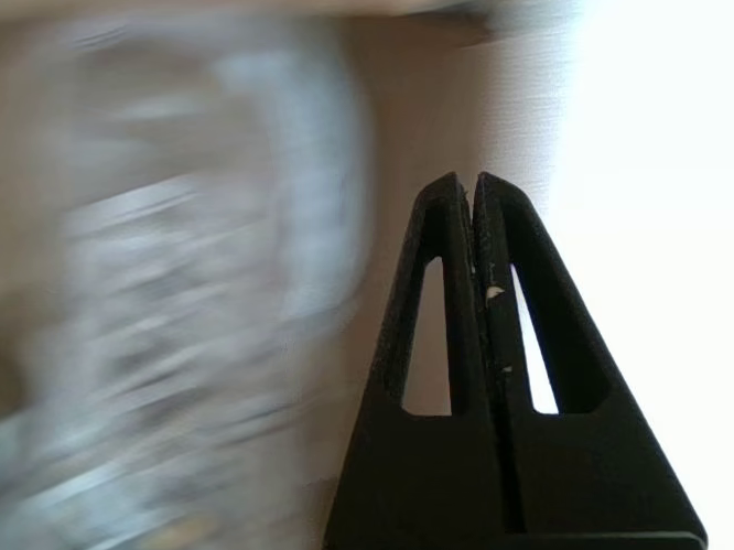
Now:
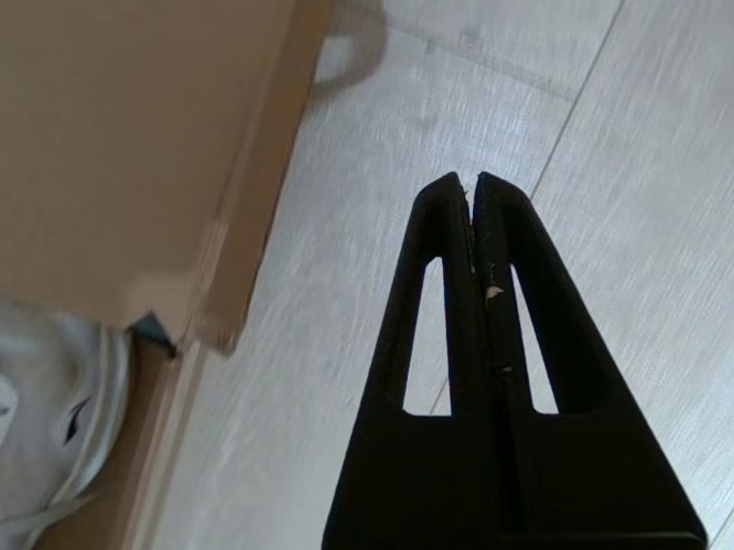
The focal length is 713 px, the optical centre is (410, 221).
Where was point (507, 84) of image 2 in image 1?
out of view
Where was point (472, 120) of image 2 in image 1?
out of view
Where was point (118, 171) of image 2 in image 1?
out of view
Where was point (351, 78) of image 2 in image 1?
out of view
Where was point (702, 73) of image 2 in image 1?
out of view
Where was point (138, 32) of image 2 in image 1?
out of view
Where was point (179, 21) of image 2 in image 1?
out of view
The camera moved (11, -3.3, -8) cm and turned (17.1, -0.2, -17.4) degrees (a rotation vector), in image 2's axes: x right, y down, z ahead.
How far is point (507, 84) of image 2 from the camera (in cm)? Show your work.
Same point in image 1: out of view, so can't triangulate
Depth ≈ 32.2 cm
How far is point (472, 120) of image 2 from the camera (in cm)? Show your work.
Same point in image 1: out of view, so can't triangulate
Depth ≈ 32.8 cm
